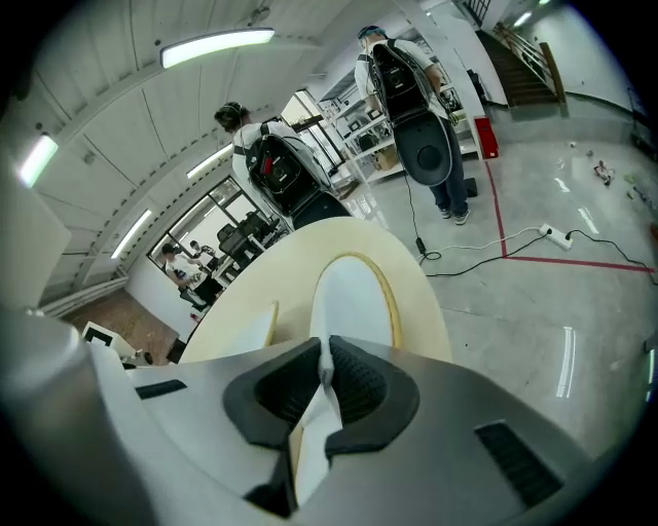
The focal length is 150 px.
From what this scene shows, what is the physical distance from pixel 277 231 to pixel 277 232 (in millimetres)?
31

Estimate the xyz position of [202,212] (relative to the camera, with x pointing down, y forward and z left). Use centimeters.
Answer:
(-140.6, 393.3, 373.6)

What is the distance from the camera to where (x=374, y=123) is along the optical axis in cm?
186.0

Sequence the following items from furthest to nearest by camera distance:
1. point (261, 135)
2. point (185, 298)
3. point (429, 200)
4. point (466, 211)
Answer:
point (185, 298)
point (429, 200)
point (466, 211)
point (261, 135)

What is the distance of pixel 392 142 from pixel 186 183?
190.84 inches

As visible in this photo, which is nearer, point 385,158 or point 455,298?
point 455,298

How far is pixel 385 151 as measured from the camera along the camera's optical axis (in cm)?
226.7

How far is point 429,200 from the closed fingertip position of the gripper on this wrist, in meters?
2.050

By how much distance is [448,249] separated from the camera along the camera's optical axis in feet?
3.426

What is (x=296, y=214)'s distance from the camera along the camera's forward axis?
2.818ft

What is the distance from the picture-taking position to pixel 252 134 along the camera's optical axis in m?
0.673

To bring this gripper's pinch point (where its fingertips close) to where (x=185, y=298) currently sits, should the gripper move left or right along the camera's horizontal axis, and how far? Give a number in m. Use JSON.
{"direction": "left", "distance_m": 3.295}

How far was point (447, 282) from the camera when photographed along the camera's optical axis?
0.891 metres

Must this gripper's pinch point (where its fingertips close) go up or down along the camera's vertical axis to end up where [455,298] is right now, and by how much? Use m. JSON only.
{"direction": "down", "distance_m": 0.198}

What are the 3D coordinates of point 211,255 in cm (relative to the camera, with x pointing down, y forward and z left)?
(-4.9, 232.3, 193.5)

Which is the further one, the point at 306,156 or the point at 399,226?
the point at 399,226

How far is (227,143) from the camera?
305.1 centimetres

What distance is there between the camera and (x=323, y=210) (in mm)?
841

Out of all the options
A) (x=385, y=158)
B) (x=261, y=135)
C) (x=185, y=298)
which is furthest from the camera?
(x=185, y=298)

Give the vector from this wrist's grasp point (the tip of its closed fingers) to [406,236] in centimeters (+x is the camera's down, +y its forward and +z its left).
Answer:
(-26.8, 134.6, -83.2)

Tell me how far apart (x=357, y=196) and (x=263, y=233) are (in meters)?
2.756

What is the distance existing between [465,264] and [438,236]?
0.394 meters

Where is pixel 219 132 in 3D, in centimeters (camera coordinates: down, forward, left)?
(-265.7, 235.1, 220.7)

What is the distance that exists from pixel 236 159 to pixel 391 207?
1880mm

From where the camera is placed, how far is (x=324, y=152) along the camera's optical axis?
253.66 inches

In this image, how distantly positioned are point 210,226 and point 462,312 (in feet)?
18.486
